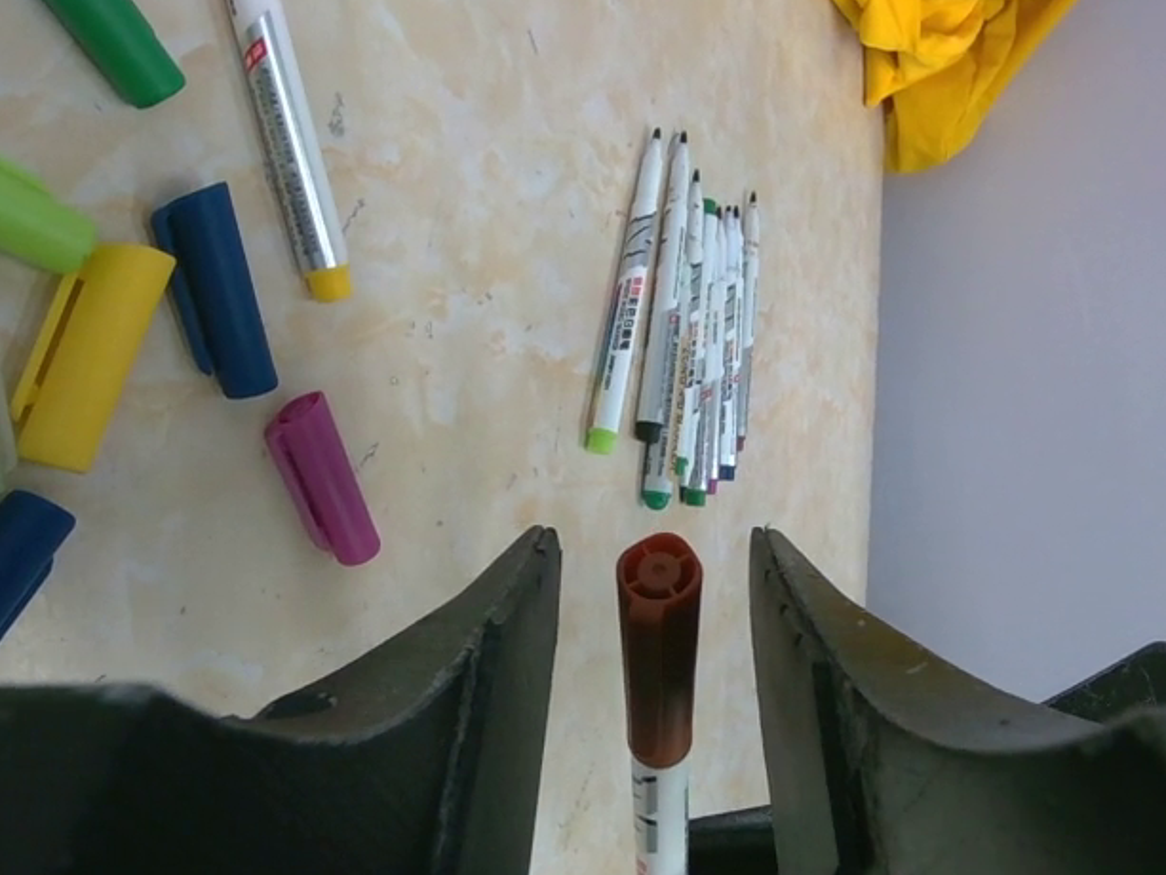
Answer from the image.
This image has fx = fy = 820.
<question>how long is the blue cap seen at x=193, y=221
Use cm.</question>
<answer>3.9</answer>
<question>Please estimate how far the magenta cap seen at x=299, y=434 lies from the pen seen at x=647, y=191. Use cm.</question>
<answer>18.9</answer>
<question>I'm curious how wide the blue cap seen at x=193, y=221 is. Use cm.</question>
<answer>1.5</answer>
